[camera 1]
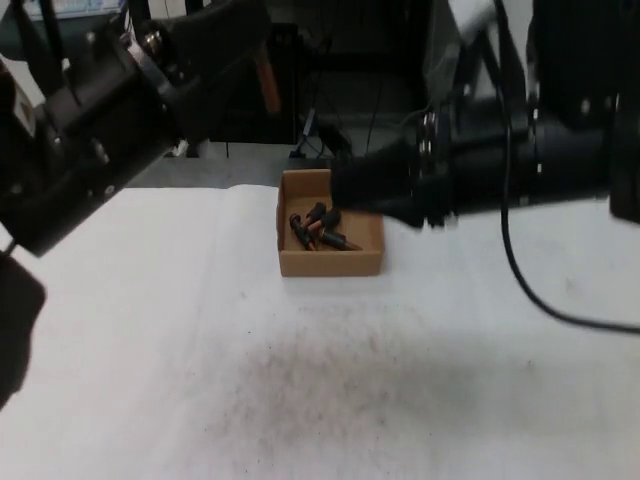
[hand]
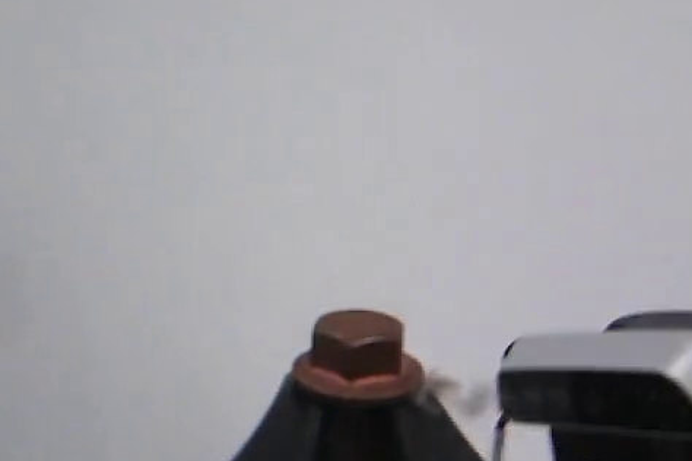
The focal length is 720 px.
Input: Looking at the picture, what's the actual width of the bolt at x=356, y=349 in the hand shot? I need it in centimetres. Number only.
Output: 1.4
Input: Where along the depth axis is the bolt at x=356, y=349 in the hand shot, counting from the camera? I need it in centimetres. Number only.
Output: 10.7
